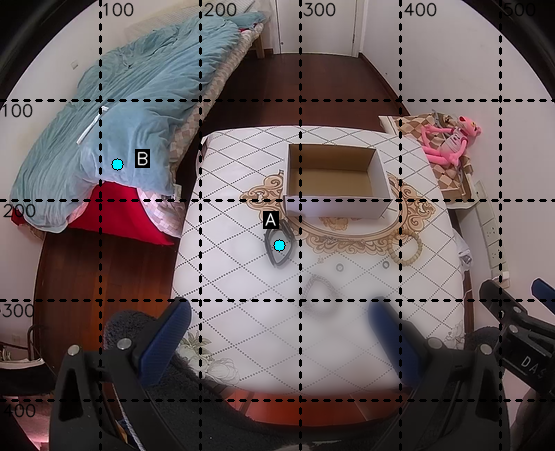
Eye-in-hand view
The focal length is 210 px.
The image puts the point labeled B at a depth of 36.2cm.
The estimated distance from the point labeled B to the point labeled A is 41.2cm.
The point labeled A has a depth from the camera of 37.5cm.
